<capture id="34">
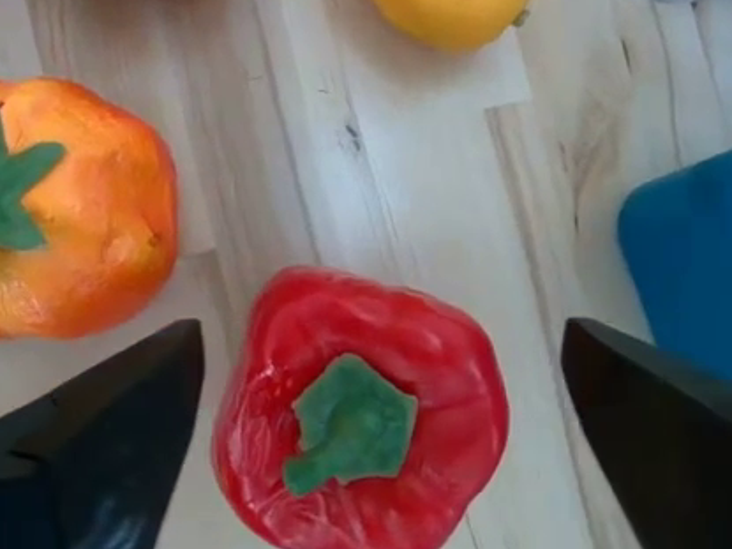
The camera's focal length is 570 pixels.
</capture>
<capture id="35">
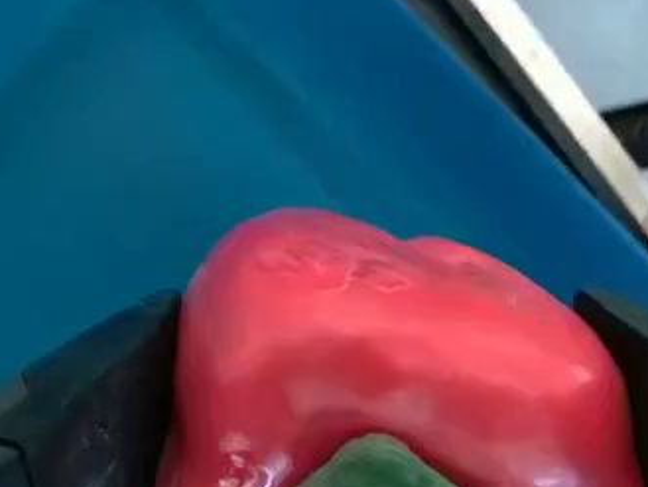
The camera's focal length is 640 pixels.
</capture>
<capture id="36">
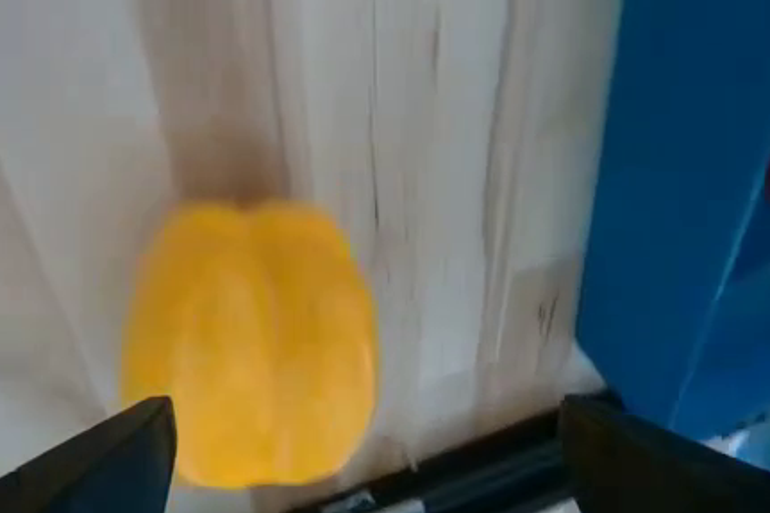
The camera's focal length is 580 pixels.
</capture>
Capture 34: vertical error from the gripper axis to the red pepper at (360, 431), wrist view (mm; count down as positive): +27
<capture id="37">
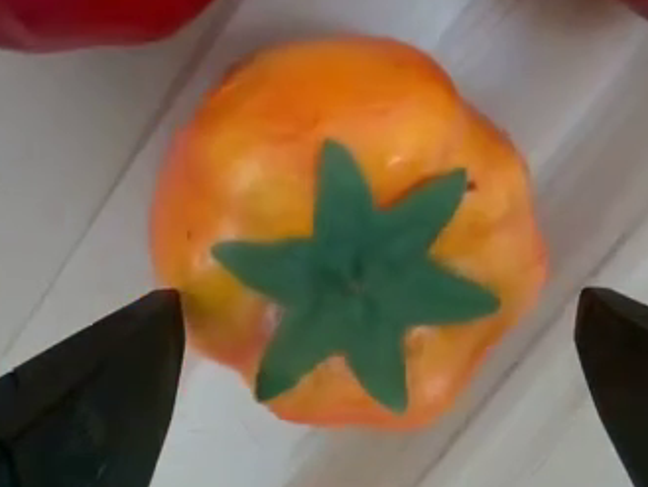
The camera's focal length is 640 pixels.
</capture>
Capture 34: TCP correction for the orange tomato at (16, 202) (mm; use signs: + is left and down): [+86, -19]
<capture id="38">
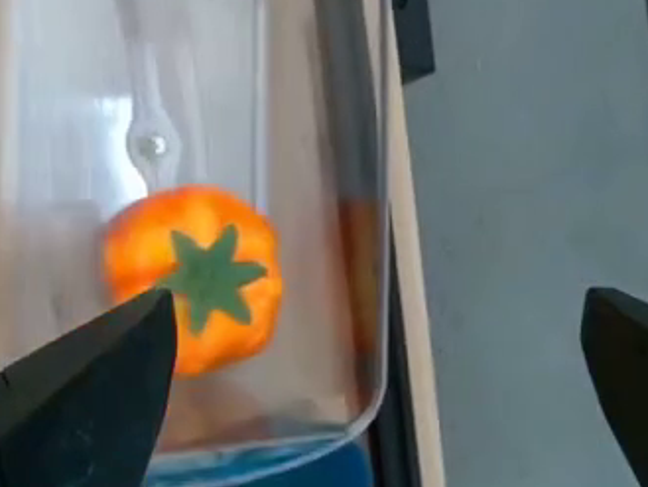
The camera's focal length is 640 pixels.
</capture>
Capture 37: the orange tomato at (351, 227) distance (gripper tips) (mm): 19
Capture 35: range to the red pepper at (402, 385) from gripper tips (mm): 28
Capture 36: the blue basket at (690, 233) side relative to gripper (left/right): right
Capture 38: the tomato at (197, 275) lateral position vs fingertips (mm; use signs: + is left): +60
